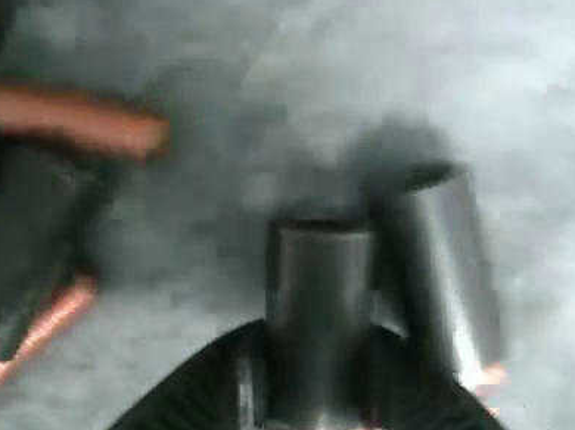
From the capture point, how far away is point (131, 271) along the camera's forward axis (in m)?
0.132

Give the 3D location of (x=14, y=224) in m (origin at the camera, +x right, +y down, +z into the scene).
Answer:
(-0.046, 0.002, 0.117)

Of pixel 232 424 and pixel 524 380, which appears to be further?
pixel 524 380

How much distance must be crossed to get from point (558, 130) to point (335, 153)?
4.0 centimetres

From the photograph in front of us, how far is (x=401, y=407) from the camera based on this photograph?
0.102 m

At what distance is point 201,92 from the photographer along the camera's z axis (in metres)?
0.121

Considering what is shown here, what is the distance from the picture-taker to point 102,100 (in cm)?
12.2

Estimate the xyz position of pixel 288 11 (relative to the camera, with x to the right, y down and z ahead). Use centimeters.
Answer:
(0.0, -3.5, 11.5)

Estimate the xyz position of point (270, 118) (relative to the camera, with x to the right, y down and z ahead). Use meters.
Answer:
(-0.003, -0.017, 0.121)

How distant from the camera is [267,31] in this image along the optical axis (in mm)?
117

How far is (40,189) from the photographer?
116mm

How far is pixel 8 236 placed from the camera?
117 mm

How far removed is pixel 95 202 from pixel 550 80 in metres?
0.083

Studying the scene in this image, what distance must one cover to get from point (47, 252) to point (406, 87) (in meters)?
0.067

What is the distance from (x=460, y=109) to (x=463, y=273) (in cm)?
2.9

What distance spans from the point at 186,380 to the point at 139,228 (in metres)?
0.035

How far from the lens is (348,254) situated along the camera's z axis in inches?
4.30

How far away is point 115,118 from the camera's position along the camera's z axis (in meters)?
0.119
